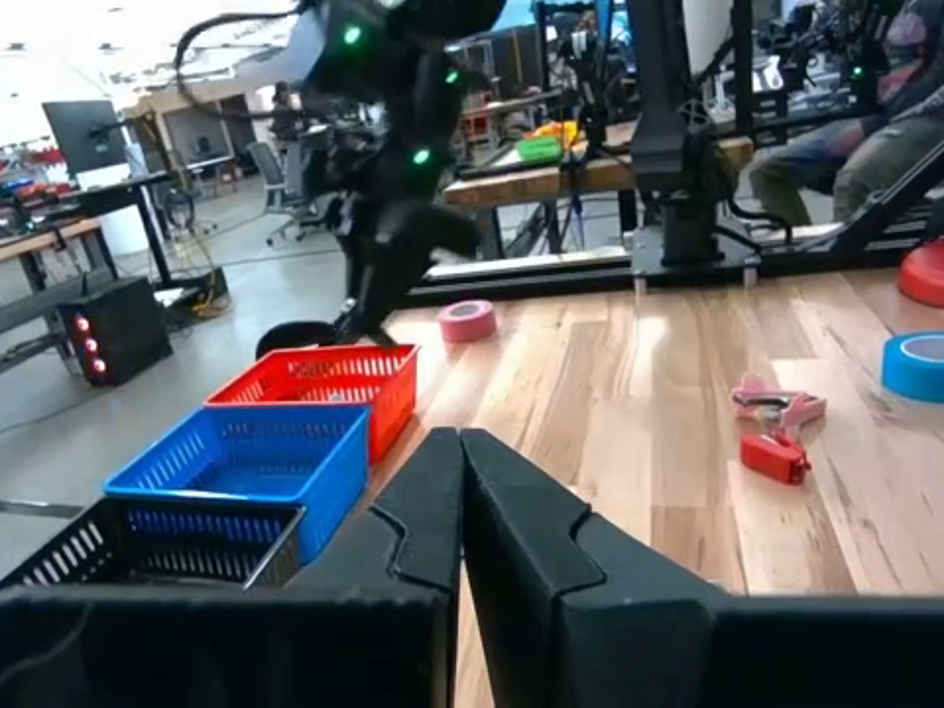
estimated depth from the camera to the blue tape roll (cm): 39.5
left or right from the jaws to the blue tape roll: right
